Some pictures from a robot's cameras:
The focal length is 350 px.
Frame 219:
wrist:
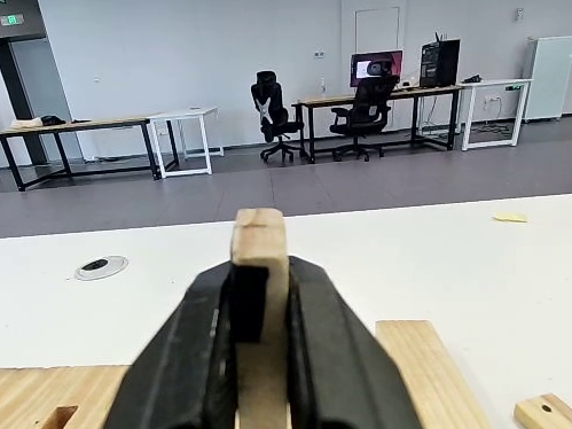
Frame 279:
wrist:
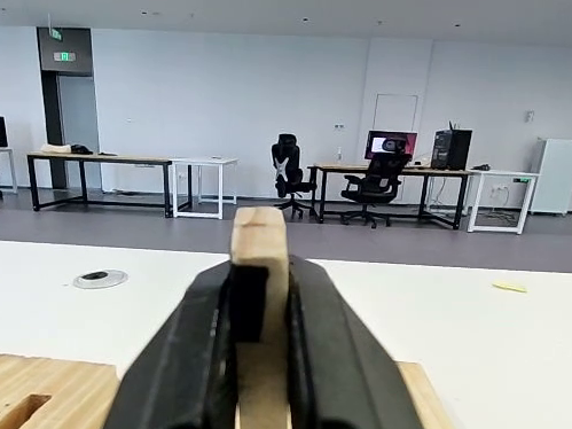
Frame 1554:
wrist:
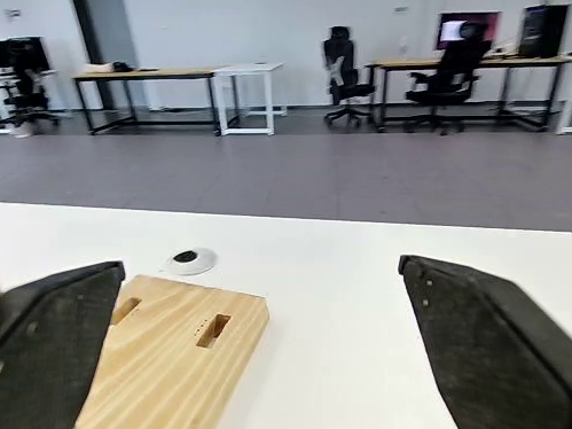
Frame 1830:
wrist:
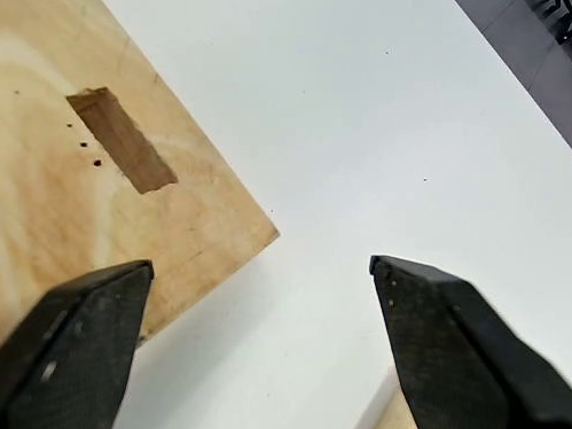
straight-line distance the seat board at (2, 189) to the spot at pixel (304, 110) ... 5.2 inches
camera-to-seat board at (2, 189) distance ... 3.5 inches
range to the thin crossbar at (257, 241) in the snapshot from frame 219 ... 3.0 inches
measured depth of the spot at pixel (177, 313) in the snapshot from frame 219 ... 2.6 inches
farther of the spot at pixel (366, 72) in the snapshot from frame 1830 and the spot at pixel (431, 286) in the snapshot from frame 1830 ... the spot at pixel (366, 72) in the snapshot from frame 1830
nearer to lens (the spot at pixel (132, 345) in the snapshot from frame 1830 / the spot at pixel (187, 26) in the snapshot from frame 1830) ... the spot at pixel (132, 345) in the snapshot from frame 1830
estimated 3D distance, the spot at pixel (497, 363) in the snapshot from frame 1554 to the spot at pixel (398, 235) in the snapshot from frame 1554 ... 14.7 inches
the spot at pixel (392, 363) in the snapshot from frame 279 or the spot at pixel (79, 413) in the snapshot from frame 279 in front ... the spot at pixel (392, 363) in the snapshot from frame 279
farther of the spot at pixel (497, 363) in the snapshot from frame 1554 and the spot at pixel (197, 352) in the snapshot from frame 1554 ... the spot at pixel (197, 352) in the snapshot from frame 1554
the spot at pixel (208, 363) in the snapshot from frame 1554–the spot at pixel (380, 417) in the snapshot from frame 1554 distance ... 4.9 inches
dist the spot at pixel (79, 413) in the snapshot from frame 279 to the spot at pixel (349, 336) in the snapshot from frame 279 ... 7.0 inches
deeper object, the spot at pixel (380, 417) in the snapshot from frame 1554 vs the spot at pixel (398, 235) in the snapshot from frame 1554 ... the spot at pixel (398, 235) in the snapshot from frame 1554
